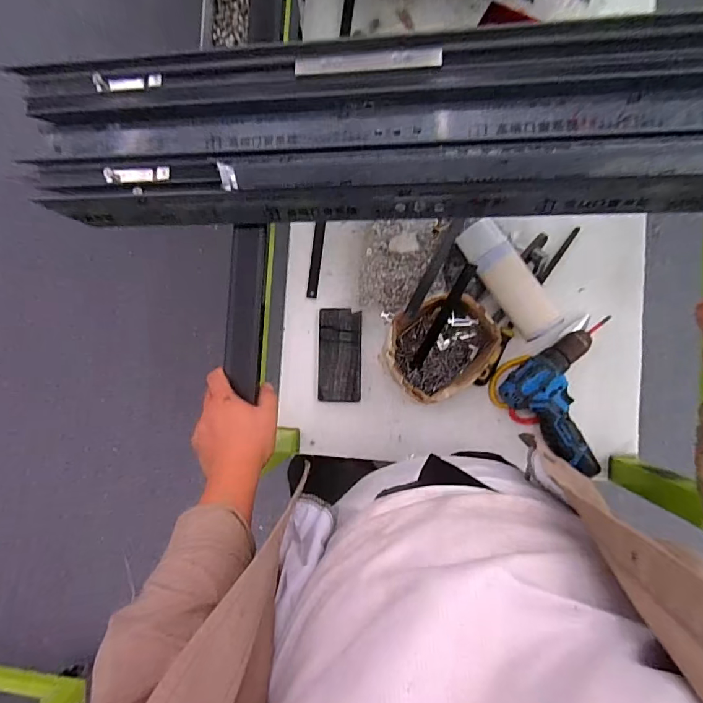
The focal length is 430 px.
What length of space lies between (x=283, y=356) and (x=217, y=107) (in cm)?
40.5

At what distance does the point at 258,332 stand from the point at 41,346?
1.584m

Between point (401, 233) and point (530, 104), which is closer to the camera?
point (530, 104)

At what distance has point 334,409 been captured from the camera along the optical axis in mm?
766

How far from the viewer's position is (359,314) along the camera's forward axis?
764 millimetres

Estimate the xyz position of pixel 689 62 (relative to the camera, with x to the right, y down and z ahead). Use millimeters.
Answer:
(337, -288, 436)

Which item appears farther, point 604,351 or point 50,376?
point 50,376

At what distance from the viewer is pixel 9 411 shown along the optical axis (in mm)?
1555

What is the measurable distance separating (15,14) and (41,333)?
124.2 centimetres

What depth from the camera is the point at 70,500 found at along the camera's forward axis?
1.556 metres

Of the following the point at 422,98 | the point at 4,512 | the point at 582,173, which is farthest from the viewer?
the point at 4,512

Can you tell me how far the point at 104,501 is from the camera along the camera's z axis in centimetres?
157.8

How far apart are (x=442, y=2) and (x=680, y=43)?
472mm

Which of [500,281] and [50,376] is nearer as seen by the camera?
[500,281]

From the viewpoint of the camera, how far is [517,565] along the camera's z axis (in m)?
0.277

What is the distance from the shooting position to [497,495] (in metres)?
0.382

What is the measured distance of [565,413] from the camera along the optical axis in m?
0.674

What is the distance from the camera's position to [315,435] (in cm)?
76.5

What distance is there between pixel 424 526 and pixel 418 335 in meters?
0.443

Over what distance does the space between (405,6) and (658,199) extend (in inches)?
23.35

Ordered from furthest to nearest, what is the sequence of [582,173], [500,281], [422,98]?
[500,281], [422,98], [582,173]

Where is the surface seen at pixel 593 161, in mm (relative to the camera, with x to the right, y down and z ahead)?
(238, -187, 428)

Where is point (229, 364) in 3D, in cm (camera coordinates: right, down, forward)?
(-15.3, 1.6, 53.4)
